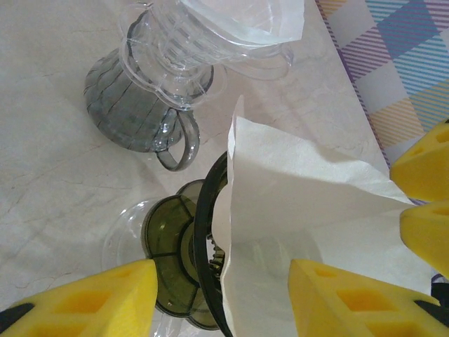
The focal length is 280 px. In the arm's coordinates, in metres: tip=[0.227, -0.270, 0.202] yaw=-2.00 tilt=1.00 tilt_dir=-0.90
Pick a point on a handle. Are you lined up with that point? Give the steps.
Handle: at (191, 130)
Spot straight below the gripper: (96, 281)
Error right in the picture ≈ 0.036 m
Error up in the picture ≈ 0.114 m
Picture right, in the arm's axes = (cos(yaw), sin(yaw)) = (cos(-2.00), sin(-2.00)) = (-0.416, -0.909)
Picture up, in the arm's axes = (-sin(yaw), cos(yaw)) = (0.909, -0.416)
Move = error right × picture right + error up × picture up = 0.036 × (-0.416, -0.909) + 0.114 × (0.909, -0.416) = (0.089, -0.080) m
New position = tip + move = (0.227, -0.270) + (0.089, -0.080) = (0.316, -0.350) m
Length of the move = √(0.089² + (-0.080)²) = 0.120 m
Lined up (within 0.02 m)? 0.120 ≥ 0.02, so no
